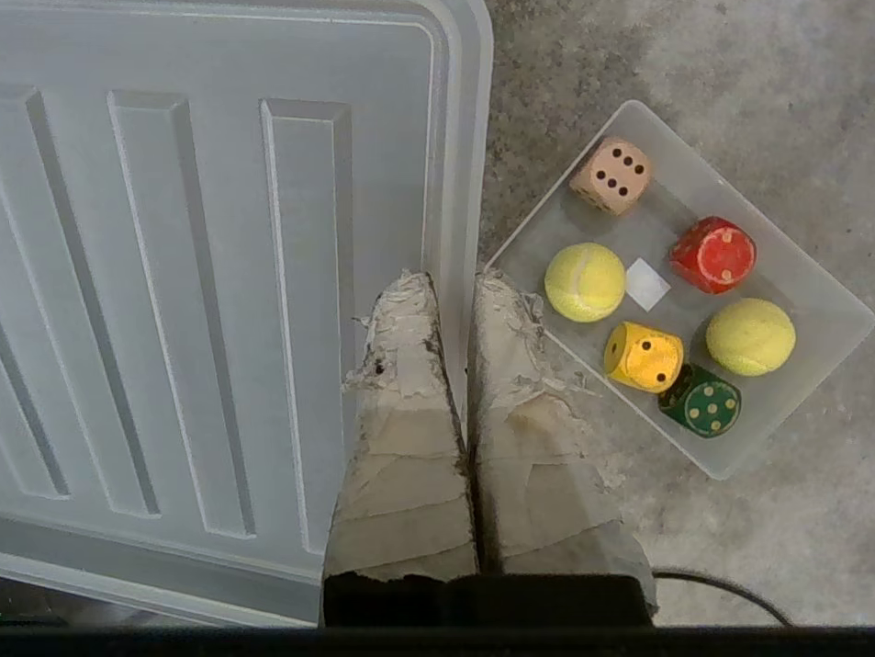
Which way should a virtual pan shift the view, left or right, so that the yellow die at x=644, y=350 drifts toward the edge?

Left

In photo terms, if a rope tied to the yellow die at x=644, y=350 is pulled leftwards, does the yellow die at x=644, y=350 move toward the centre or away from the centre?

Toward the centre

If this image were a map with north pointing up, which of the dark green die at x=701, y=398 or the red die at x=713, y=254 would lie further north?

The red die

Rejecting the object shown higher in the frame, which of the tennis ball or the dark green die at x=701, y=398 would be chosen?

The dark green die

